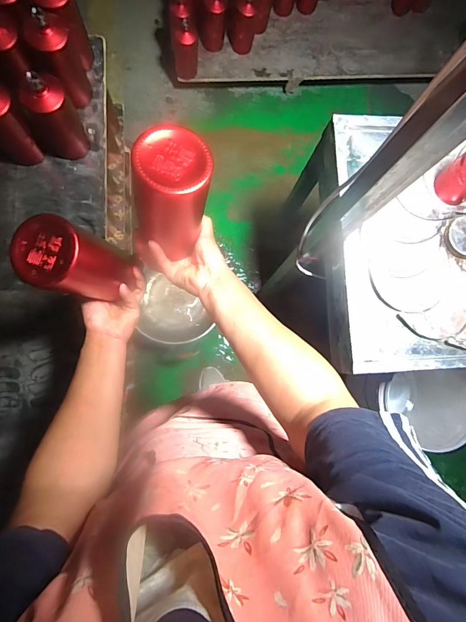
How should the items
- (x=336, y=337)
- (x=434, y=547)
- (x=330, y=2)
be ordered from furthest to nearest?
(x=330, y=2) > (x=336, y=337) > (x=434, y=547)

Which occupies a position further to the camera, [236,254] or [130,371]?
[236,254]

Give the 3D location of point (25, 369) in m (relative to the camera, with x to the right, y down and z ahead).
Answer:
(-0.458, 0.128, 0.795)

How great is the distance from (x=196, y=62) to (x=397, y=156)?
1209 mm

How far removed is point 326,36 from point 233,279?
1.458 m

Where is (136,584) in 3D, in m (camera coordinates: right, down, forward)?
(-0.058, 0.166, 0.219)

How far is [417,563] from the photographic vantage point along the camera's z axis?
18.8cm

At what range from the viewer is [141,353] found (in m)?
1.256

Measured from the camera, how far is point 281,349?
16.82 inches

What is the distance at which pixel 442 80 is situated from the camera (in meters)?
0.348

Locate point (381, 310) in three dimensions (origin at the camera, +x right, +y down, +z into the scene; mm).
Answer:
(310, 0, 752)

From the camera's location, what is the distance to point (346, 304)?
730 millimetres

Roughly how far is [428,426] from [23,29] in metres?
1.494

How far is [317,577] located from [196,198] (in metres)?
0.352

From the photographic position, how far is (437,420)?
46.63 inches

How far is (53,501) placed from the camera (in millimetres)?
357

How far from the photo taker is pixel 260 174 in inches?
58.99

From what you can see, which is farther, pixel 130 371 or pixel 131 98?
pixel 131 98

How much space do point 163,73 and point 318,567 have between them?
5.688ft

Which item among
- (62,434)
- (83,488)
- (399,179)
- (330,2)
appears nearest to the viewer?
(83,488)

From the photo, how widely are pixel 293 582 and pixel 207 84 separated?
5.376ft

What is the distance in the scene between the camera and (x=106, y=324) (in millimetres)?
527

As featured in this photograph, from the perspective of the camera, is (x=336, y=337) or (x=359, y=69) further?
(x=359, y=69)
